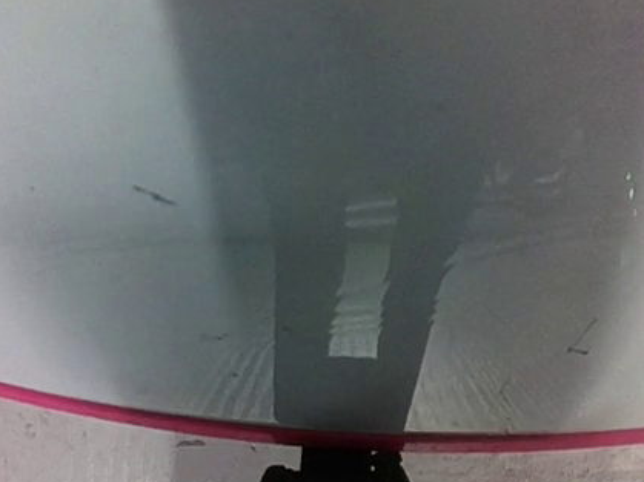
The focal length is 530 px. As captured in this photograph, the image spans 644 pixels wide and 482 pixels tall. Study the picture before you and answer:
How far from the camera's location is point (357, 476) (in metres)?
0.091

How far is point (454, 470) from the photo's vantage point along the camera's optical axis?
11.0 cm

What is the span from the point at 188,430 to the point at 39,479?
1.93 inches

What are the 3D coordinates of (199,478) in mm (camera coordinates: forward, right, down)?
(116, -29, 57)

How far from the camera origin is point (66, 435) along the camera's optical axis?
12.1 cm

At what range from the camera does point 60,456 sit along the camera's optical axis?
0.120 metres

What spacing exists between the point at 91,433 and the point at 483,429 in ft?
0.312

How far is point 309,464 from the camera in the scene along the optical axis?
96 millimetres

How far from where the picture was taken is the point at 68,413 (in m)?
0.122

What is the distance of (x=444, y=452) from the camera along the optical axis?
4.36 inches

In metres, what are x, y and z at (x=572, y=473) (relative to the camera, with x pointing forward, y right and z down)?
(0.107, 0.058, 0.055)

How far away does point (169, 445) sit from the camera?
11.8 cm

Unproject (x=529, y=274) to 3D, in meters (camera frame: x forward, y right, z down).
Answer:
(0.051, 0.021, 0.003)

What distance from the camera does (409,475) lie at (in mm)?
111
